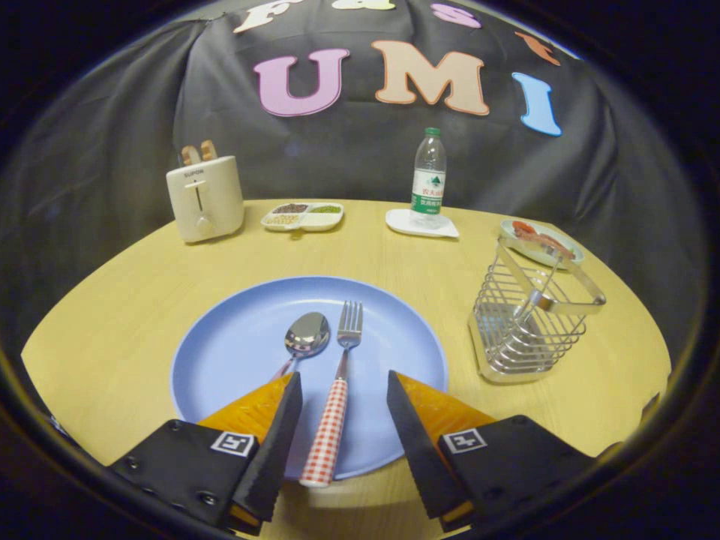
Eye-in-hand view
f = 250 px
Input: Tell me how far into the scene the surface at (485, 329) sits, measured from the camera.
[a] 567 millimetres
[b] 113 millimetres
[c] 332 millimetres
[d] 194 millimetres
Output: d
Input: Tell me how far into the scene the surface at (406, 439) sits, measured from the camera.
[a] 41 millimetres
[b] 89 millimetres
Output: b
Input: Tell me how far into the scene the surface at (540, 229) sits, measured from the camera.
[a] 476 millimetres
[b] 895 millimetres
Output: a
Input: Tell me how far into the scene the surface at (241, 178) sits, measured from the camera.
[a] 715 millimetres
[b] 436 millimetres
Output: a
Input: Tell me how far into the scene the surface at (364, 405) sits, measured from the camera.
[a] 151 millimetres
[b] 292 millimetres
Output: a
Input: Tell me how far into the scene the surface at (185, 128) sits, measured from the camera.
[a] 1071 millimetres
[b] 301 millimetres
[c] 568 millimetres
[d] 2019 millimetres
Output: c
